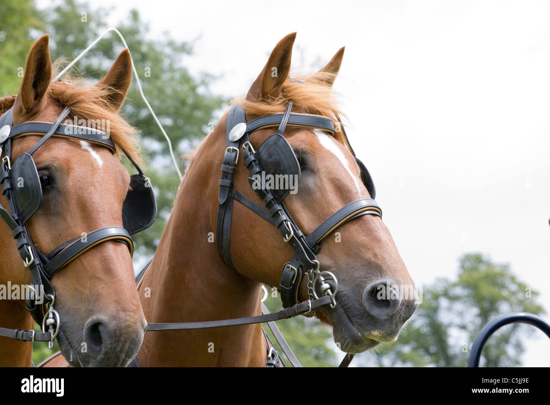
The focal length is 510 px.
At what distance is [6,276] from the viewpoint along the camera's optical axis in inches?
108

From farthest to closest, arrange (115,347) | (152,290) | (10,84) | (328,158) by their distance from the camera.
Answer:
(10,84) → (152,290) → (328,158) → (115,347)

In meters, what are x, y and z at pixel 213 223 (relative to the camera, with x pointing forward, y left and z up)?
(3.21, 0.39, -0.13)

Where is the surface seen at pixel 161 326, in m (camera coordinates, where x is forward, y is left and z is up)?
(3.11, 0.69, -0.76)

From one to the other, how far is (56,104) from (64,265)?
3.62 ft

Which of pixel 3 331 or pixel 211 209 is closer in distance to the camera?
pixel 3 331

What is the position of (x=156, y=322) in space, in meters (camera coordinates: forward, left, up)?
(3.36, 0.78, -0.79)

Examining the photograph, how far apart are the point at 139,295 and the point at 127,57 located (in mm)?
1687

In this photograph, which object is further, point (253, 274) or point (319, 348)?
point (319, 348)

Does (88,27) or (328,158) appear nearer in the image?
(328,158)

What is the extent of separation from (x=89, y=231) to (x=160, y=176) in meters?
14.7

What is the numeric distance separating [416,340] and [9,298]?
131 ft

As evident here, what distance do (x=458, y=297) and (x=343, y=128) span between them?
39.3 m

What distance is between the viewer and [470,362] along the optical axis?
263 centimetres

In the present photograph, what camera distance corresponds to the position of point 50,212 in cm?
268

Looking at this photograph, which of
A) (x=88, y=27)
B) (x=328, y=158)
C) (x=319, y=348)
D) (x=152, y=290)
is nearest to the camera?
(x=328, y=158)

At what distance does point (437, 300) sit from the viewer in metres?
40.3

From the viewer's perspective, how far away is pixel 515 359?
3456cm

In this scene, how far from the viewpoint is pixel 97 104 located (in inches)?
130

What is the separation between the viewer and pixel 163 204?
16.4 m

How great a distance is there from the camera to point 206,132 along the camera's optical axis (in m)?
18.5

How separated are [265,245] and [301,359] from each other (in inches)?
658

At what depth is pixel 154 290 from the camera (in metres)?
3.54
